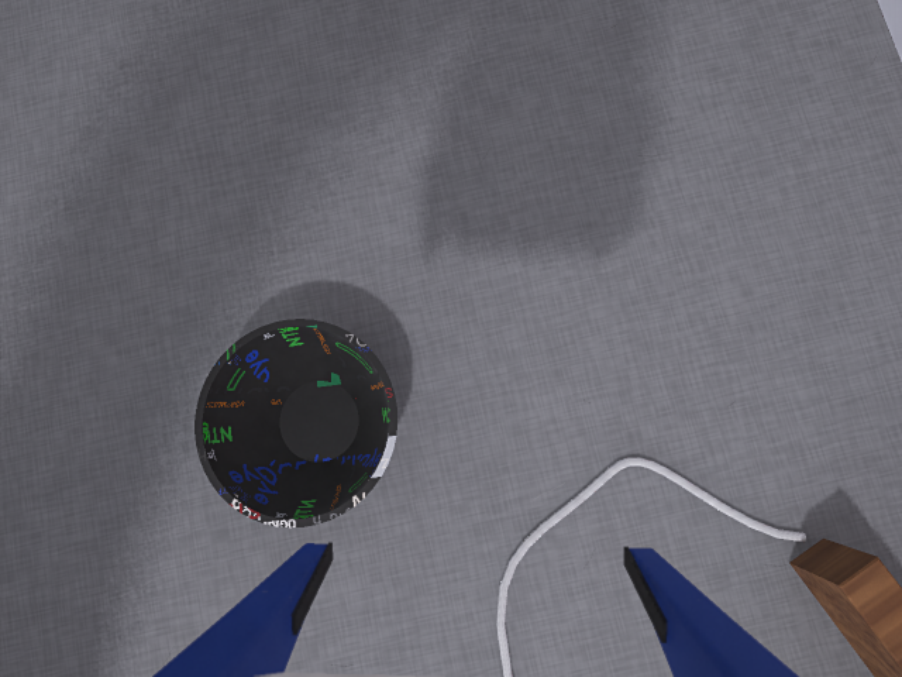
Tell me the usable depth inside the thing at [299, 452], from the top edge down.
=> 4 centimetres
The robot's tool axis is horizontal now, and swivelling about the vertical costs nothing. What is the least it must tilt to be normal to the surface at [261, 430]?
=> 40 deg
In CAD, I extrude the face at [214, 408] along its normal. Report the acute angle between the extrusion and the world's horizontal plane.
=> 18 deg
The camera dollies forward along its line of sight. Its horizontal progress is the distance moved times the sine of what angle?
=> 9 deg
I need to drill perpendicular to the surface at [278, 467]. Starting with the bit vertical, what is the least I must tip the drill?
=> 51 deg
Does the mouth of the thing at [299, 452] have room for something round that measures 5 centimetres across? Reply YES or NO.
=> YES
